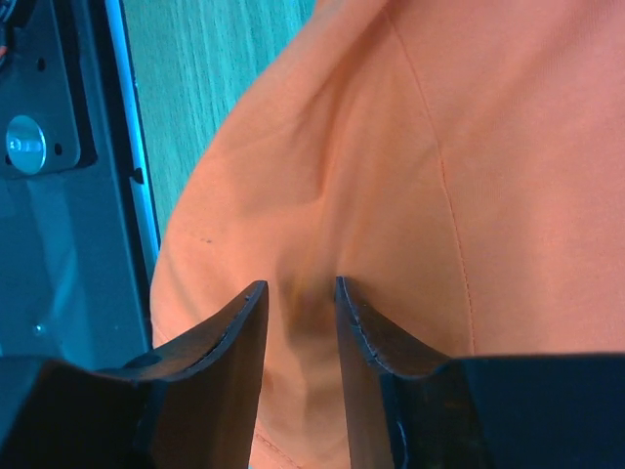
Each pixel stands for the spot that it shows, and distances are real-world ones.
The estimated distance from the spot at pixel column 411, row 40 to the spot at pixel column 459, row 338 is 0.099 meters.
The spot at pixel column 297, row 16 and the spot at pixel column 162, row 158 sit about 0.082 meters from each other.
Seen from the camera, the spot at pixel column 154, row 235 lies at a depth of 0.179 meters.
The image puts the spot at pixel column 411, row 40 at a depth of 0.119 meters.
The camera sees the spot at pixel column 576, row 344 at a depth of 0.121 meters.
